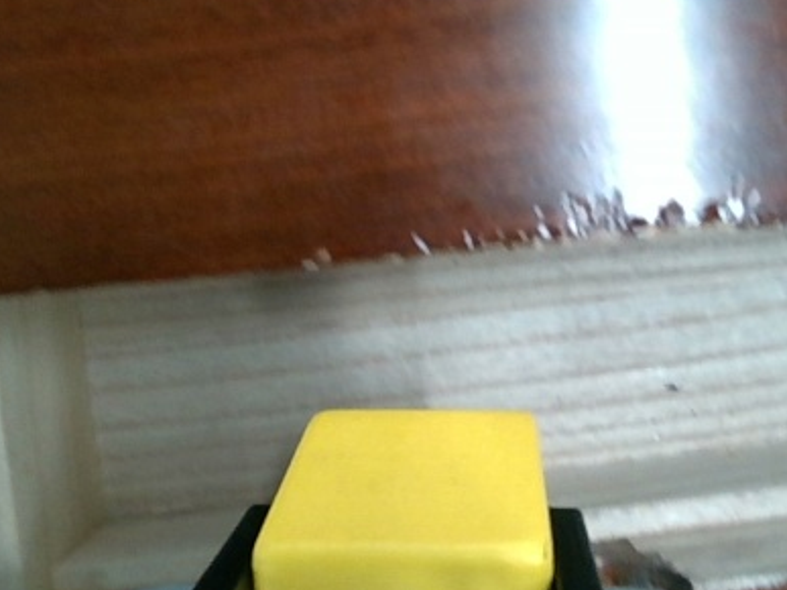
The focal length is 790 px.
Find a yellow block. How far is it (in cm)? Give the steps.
Location: (405, 542)
Opposite edges: (255, 580), (550, 580)
Span in the image = 550 - 255 = 295 px
Real span ≈ 4.8 cm
Distance from the camera = focal length × real span / span in the image = 790 × 4.8 / 295 = 12.9 cm
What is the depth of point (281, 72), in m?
0.17
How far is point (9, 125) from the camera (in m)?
0.17
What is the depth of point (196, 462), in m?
0.26
